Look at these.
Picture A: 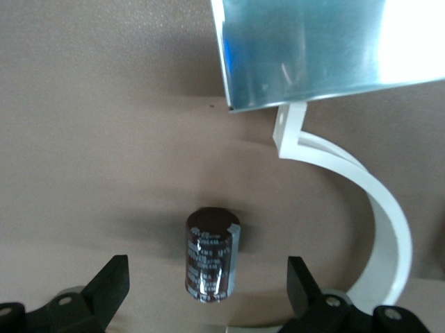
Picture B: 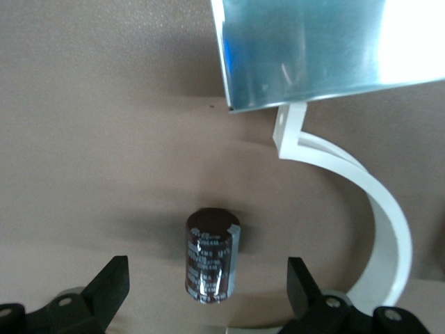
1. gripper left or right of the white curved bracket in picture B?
left
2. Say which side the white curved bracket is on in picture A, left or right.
right
